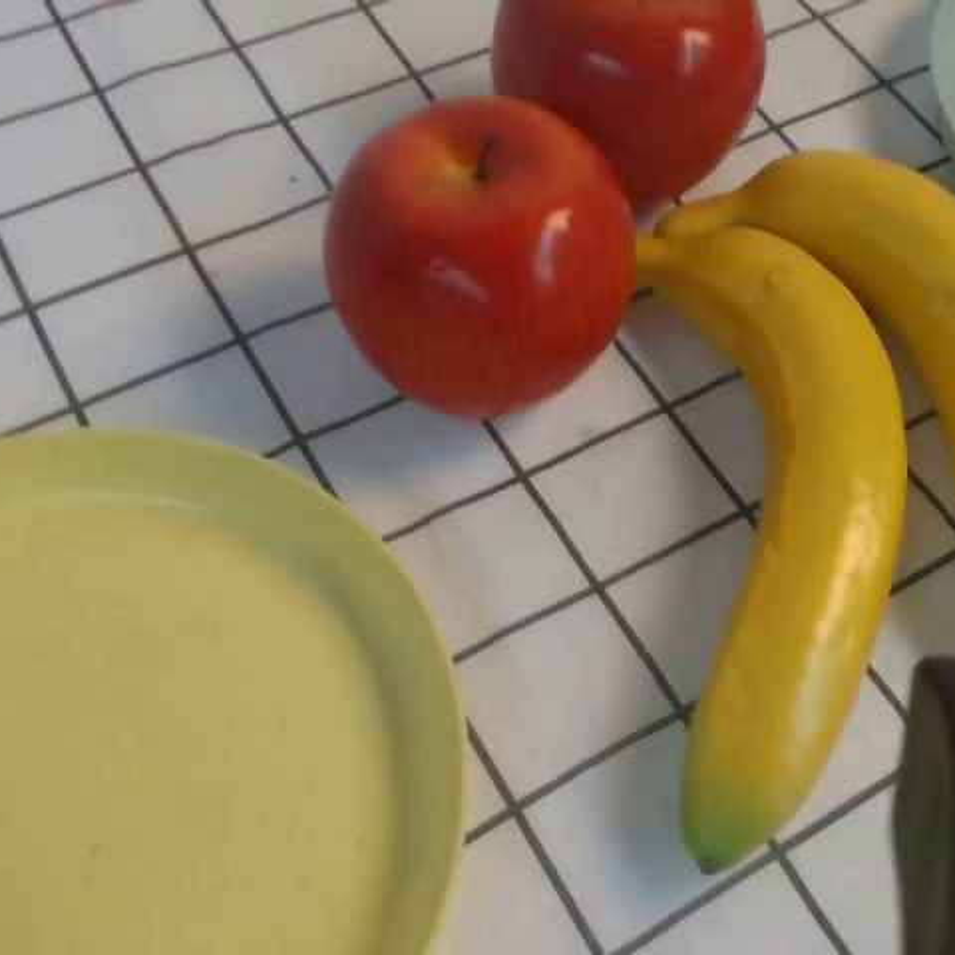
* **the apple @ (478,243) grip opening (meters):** 0.077
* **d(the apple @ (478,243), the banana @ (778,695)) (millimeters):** 124
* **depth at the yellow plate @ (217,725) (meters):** 0.289
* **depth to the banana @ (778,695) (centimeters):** 26.0
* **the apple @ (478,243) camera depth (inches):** 11.0
